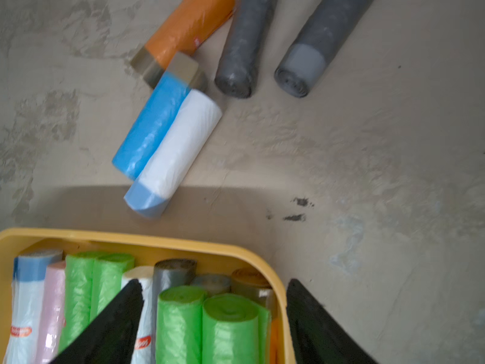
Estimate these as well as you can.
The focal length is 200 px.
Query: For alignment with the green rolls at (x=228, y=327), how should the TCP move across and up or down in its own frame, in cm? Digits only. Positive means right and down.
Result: +1.1, +7.4
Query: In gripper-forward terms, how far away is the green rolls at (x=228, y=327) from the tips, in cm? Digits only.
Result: 3.0
